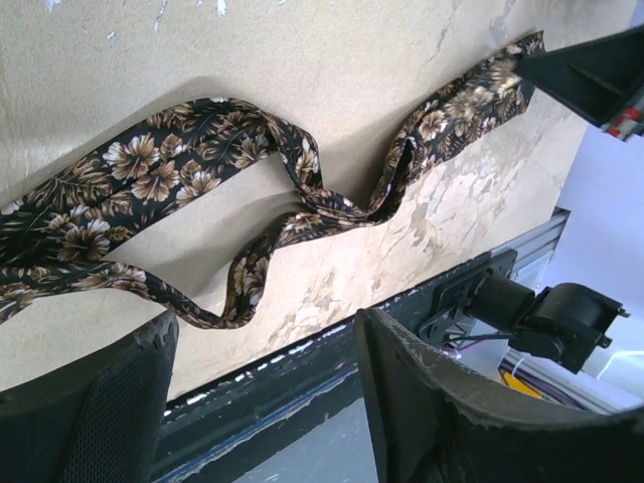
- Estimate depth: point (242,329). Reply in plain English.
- From the viewpoint of this photo, point (242,329) is 29.5 cm away.
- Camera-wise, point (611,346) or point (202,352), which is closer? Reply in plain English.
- In this photo, of point (611,346) and point (202,352), the one closer to the camera is point (202,352).
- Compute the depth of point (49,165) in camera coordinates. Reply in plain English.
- The range from the camera to point (49,165) is 17.1 cm.
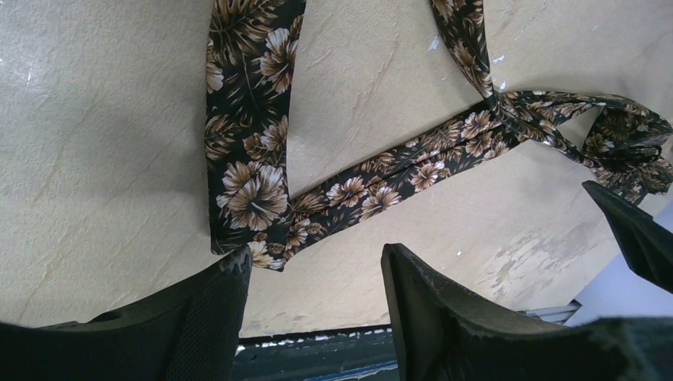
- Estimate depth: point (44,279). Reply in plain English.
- From the viewpoint of this photo, point (44,279) is 14.9 cm away.
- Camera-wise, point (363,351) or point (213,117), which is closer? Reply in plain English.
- In this photo, of point (363,351) and point (213,117), the one closer to the camera is point (213,117).
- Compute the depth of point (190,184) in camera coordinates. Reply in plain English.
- The range from the camera to point (190,184) is 15.6 cm.
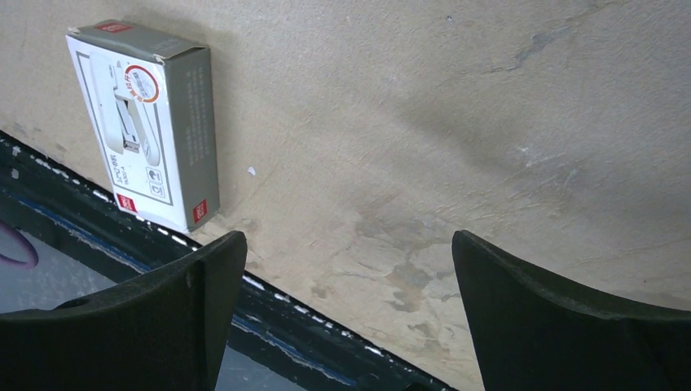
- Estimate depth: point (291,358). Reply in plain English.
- From the viewpoint of this photo, point (291,358) is 32.3 cm away.
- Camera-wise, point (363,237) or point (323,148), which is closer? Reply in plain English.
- In this photo, of point (363,237) and point (323,148), the one closer to the camera is point (323,148).
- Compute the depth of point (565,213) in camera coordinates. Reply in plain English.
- The range from the camera to point (565,213) is 17.5 cm.
